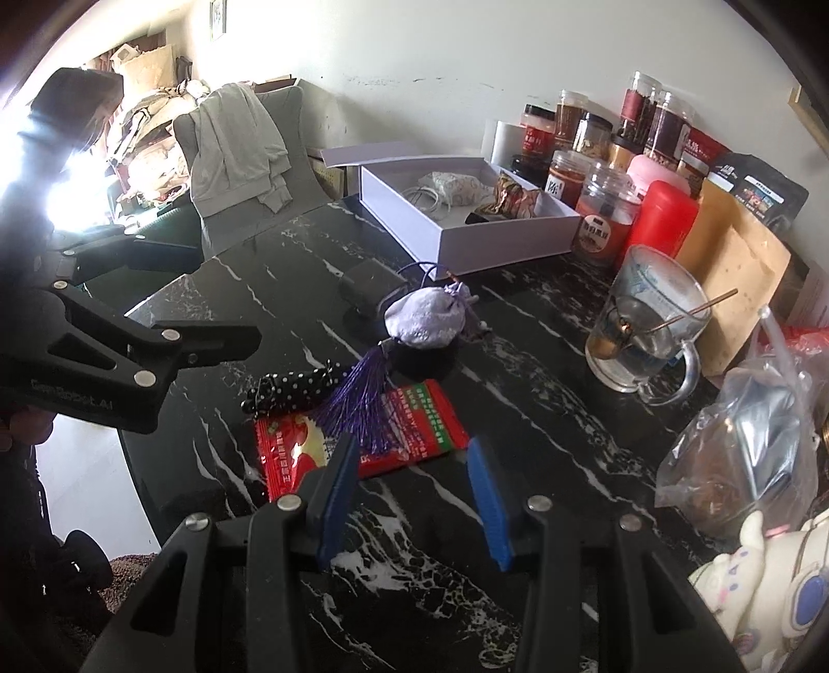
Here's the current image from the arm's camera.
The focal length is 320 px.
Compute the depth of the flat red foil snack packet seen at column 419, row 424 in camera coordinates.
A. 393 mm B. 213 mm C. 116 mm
B
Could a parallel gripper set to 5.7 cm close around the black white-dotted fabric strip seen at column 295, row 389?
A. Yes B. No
A
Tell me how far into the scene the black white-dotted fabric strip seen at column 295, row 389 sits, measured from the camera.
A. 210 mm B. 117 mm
A
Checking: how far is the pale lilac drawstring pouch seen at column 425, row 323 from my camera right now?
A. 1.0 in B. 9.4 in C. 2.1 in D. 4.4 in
B
